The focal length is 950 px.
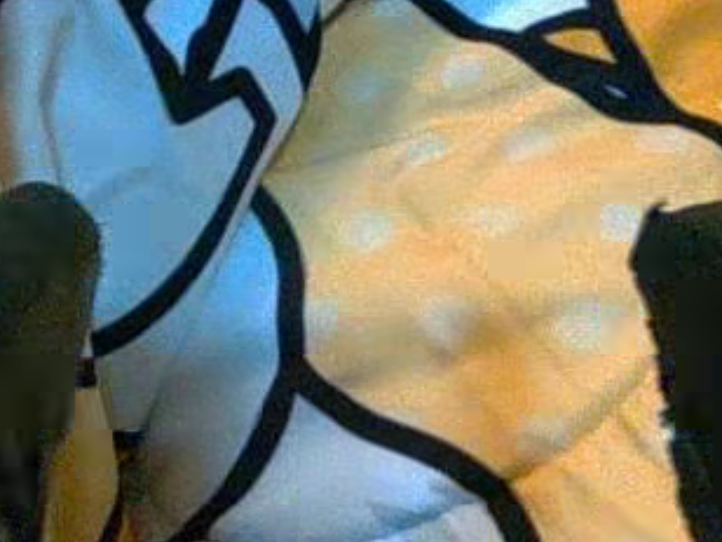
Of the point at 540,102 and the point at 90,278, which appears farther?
the point at 540,102

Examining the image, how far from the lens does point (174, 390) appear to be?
8.01 inches

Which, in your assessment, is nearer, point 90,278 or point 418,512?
point 90,278

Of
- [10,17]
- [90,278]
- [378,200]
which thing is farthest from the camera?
[378,200]

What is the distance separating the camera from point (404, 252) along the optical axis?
7.97 inches

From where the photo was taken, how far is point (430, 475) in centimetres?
18.0

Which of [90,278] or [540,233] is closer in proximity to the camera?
[90,278]

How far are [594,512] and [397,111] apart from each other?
9.9 cm

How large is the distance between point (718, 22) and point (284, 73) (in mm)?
100

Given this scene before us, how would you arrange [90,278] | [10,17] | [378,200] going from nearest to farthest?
[90,278] < [10,17] < [378,200]

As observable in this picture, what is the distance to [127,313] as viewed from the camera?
7.63 inches

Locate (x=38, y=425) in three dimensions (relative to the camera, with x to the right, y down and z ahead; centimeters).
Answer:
(-2.8, 1.3, 8.1)

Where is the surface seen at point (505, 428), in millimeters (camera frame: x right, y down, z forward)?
(26, 28, 181)

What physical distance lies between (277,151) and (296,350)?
5.3 centimetres

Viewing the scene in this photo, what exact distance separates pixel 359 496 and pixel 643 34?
0.122 meters

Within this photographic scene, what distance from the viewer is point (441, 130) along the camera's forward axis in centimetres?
21.7

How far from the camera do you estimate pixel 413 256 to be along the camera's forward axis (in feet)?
0.660

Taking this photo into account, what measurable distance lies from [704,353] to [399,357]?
3.97 inches

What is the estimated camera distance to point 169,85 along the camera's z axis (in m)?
0.194

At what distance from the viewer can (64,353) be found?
0.090m

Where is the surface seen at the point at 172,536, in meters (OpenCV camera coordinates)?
(-0.039, 0.054, 0.200)

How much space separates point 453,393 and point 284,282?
0.044 meters

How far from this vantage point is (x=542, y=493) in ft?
0.573
